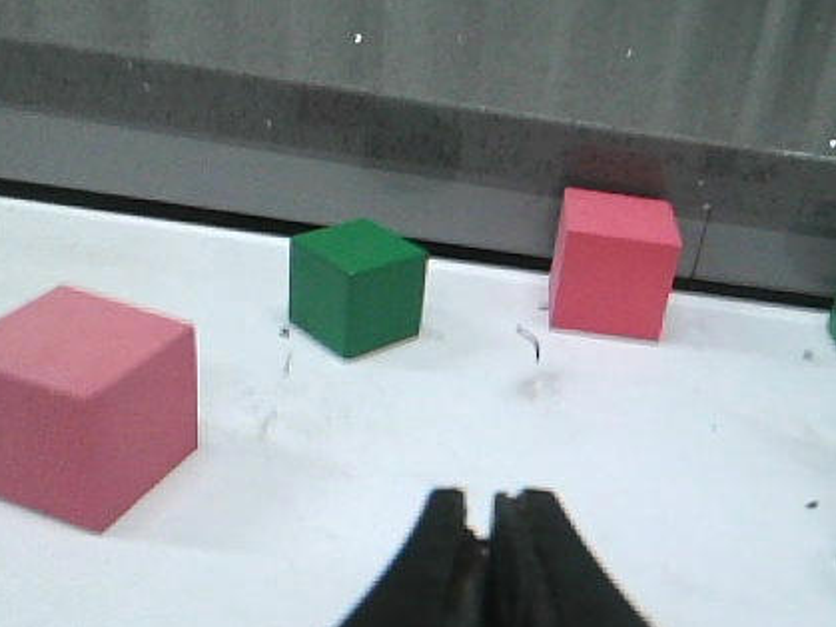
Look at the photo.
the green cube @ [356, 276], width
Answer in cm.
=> about 6.4 centimetres
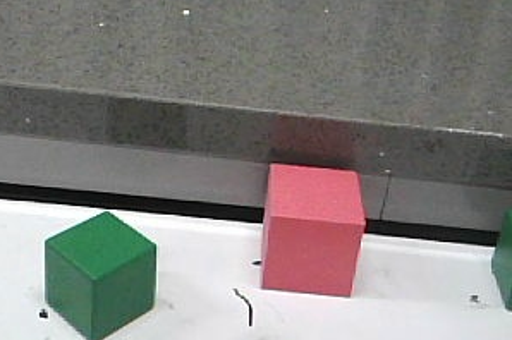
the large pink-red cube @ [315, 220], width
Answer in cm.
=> about 6.0 centimetres
